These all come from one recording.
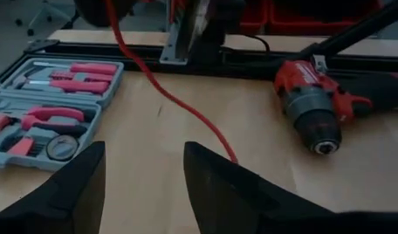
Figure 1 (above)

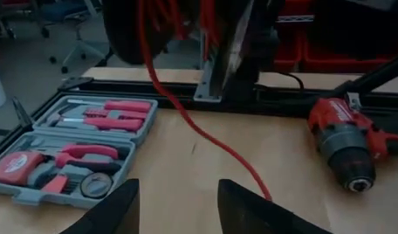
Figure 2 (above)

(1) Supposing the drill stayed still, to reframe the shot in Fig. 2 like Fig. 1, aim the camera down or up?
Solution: Down.
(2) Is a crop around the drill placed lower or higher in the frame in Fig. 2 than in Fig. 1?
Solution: Lower.
